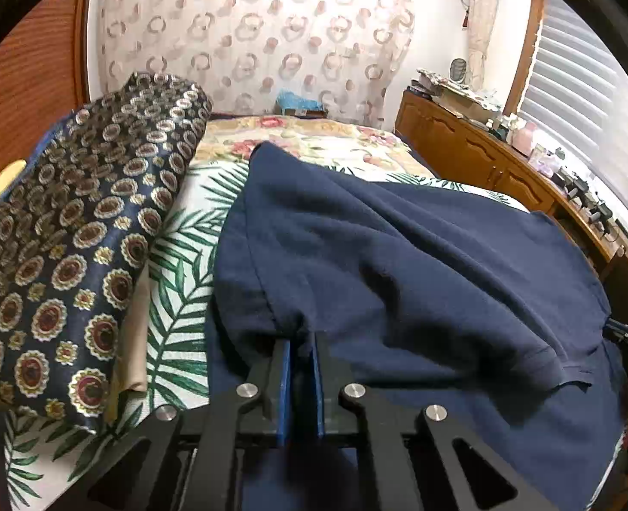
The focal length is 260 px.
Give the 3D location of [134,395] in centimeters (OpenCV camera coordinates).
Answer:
(-8.6, 6.7, 9.2)

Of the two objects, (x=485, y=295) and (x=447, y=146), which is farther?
(x=447, y=146)

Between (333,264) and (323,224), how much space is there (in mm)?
27

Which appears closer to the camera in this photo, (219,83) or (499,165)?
(499,165)

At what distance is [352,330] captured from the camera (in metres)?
0.125

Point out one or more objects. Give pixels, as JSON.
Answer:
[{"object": "patterned pillow", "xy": [58, 243]}]

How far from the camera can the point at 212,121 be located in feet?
3.424

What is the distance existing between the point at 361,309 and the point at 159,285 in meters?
0.119

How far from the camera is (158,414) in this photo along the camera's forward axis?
0.185 ft

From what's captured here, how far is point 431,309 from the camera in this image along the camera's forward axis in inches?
4.93

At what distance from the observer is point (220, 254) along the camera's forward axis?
0.136 meters

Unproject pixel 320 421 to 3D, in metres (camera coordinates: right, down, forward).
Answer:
(0.002, 0.047, 0.065)

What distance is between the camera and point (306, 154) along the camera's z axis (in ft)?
3.055

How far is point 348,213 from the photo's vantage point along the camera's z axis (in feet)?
0.544

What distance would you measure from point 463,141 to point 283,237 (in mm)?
1688

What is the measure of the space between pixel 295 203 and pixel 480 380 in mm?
160

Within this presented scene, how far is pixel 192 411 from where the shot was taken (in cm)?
6.5

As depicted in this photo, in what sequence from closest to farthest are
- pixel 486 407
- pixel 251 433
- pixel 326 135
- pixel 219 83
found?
pixel 251 433 < pixel 486 407 < pixel 326 135 < pixel 219 83
